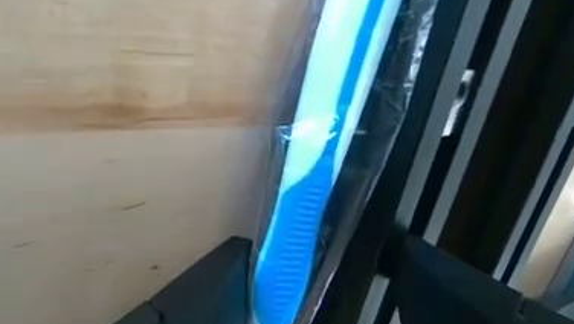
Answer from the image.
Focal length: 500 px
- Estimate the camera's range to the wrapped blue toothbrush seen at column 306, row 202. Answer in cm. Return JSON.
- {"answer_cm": 9.0}
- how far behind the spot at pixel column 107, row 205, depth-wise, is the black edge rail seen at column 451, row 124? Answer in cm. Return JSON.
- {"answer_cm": 2.9}
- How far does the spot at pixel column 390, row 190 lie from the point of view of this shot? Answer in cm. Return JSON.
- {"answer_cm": 9.8}
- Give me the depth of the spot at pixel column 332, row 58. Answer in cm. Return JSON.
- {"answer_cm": 8.3}
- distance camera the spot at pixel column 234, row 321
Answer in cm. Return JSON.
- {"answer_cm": 9.0}
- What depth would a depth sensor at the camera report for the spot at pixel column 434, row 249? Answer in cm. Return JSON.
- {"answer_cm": 9.6}
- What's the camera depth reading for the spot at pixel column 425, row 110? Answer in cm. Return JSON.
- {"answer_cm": 9.3}
